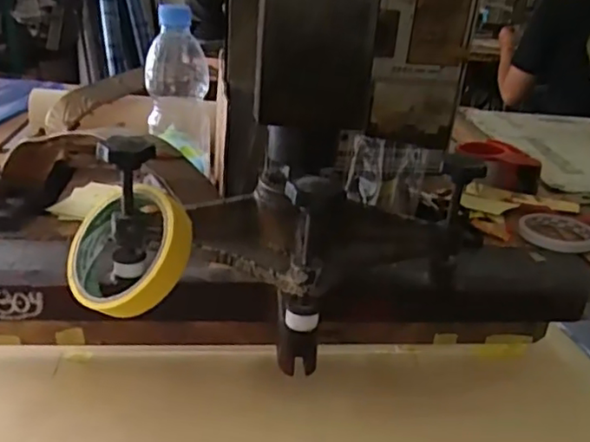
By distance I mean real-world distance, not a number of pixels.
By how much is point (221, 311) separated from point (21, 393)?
18.1 centimetres

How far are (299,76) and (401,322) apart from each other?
221 millimetres

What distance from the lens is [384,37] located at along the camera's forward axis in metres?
0.626

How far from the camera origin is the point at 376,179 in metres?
0.679

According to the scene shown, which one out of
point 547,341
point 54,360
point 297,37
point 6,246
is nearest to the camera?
point 297,37

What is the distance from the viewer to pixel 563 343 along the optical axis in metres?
0.521

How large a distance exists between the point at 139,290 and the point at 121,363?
105 millimetres

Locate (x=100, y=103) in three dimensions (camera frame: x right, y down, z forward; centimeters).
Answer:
(-26.1, -15.8, 81.5)

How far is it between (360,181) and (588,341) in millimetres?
291

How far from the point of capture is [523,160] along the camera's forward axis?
0.861m

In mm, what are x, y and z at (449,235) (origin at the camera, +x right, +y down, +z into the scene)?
(120, 11, 461)

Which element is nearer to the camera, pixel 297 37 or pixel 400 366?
pixel 297 37

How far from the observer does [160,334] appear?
0.467m

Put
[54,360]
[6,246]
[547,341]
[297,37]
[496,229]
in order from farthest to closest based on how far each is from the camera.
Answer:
[496,229], [6,246], [547,341], [54,360], [297,37]

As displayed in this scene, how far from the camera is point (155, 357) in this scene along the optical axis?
18.41 inches

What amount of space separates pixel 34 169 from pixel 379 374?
451 millimetres

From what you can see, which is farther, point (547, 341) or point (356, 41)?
point (547, 341)

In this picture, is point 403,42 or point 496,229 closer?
point 403,42

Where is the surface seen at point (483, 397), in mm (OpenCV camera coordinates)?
(143, 134, 445)

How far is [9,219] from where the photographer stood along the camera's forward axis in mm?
672

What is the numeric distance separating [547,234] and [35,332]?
2.028 feet

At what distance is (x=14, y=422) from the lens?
40.4 cm

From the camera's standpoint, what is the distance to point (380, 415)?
0.438 meters
